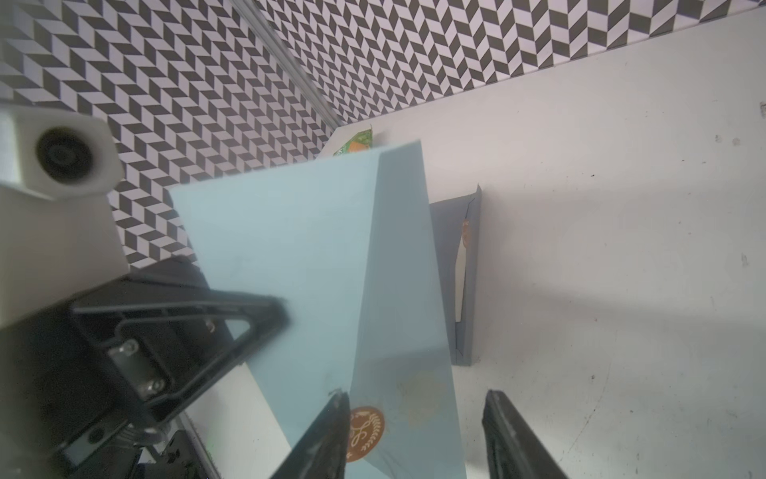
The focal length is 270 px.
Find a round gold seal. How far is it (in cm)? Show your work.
Location: (365, 430)
Opposite edges: (364, 456), (369, 406)
Apparent size = √((369 − 364)² + (456 − 406)²) = 50 px
Actual size ≈ 2.4 cm
Distance = focal length × actual size / apparent size = 270 × 2.4 / 50 = 13.0 cm
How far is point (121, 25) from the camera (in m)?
0.467
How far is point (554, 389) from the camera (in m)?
0.217
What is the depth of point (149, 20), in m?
0.491
